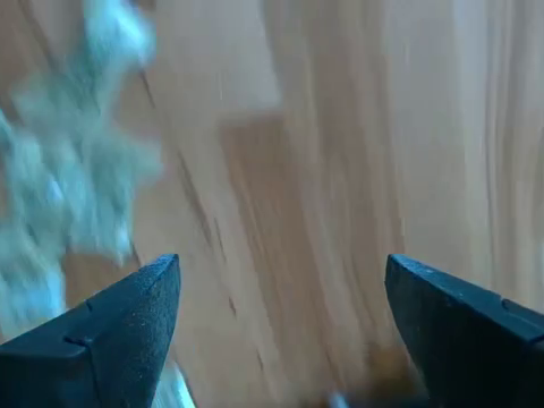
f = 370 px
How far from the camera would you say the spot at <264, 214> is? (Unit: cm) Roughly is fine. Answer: ~19 cm.
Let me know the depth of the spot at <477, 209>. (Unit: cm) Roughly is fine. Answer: ~21 cm.
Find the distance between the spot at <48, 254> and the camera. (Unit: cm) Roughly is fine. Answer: ~17 cm.
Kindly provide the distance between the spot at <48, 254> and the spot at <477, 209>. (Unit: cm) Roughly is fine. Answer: ~23 cm.
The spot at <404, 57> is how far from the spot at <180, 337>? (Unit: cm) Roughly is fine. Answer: ~18 cm.
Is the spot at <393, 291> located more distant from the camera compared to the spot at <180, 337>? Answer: No.
